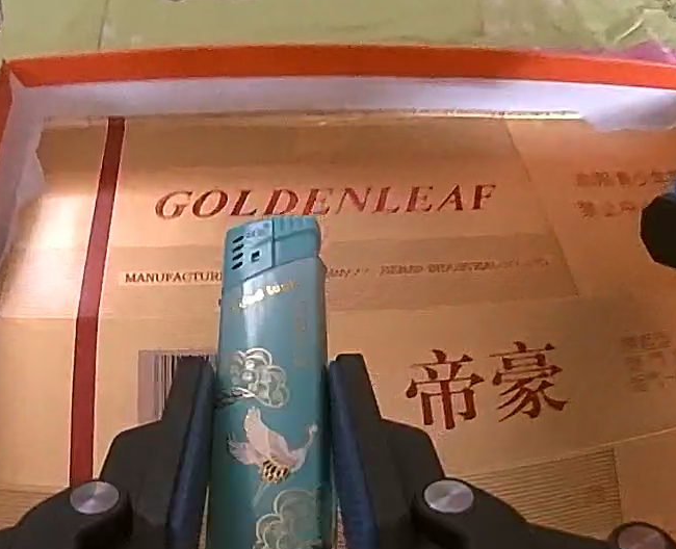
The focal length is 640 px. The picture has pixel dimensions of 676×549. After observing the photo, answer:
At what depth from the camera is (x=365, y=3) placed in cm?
27.7

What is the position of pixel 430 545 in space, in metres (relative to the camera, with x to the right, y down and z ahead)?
(0.013, 0.037, 0.080)

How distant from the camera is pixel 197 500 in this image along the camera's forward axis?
0.091 meters

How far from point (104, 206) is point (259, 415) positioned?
11.5 centimetres

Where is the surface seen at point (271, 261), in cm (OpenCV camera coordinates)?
(-1.4, -0.3, 13.6)

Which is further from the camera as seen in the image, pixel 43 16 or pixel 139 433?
pixel 43 16

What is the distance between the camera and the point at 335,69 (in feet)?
0.706

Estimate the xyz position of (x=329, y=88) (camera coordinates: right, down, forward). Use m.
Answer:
(-0.003, -0.066, 0.221)

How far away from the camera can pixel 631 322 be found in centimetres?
19.7

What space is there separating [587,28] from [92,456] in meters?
0.291

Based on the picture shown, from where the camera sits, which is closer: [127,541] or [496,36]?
[127,541]

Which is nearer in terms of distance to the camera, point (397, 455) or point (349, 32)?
point (397, 455)

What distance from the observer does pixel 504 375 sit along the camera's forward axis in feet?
0.600

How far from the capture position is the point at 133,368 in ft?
0.560

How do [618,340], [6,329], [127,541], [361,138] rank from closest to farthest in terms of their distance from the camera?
[127,541] → [6,329] → [618,340] → [361,138]

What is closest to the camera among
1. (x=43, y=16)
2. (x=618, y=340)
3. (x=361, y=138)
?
(x=618, y=340)

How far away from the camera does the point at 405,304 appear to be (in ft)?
0.631

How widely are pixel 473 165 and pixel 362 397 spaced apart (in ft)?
0.457

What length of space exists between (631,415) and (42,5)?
0.295 metres

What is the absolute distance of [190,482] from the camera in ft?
0.293

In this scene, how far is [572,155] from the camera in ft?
0.773

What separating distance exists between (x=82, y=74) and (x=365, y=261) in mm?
116
